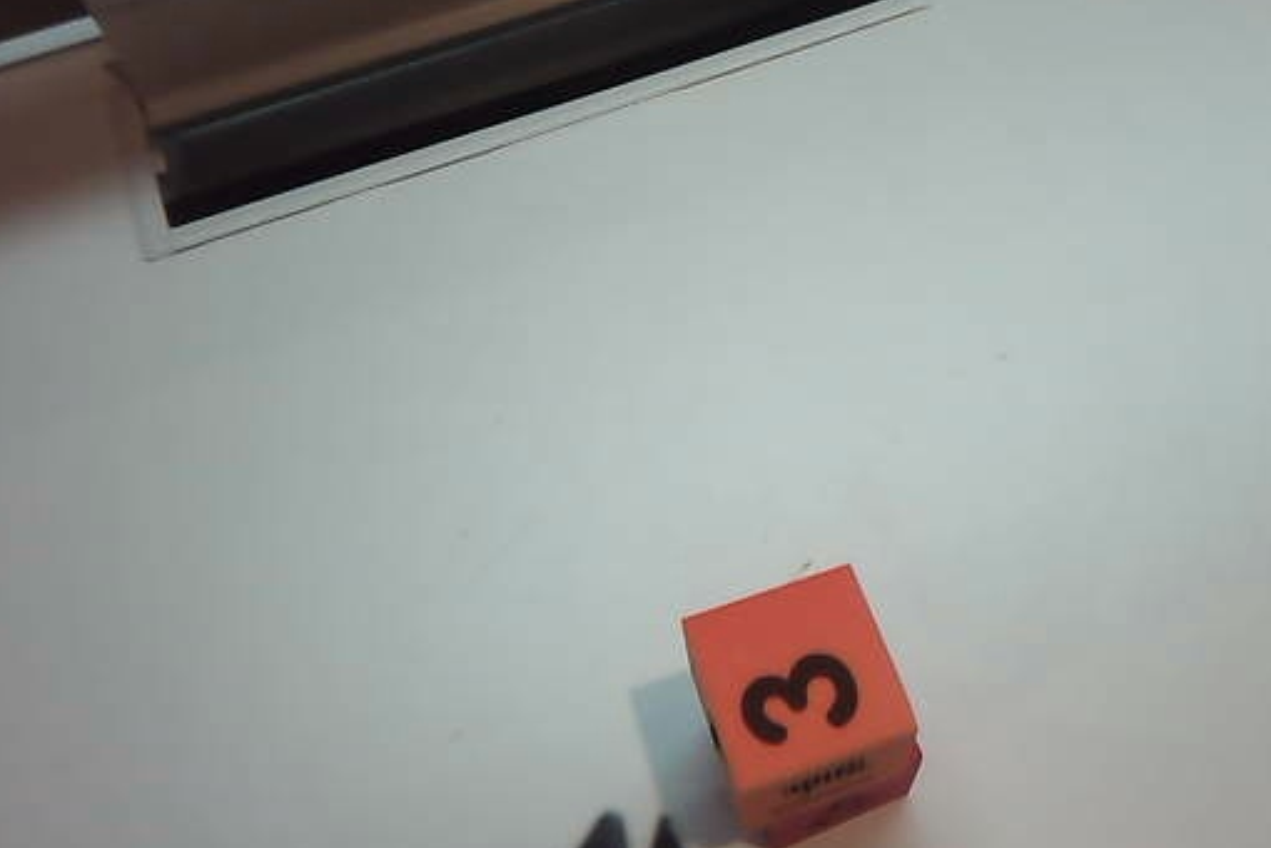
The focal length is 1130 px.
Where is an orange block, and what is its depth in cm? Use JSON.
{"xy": [796, 679], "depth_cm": 30.4}
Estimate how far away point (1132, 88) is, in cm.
55.0
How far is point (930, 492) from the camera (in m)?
0.44
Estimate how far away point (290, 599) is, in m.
0.42
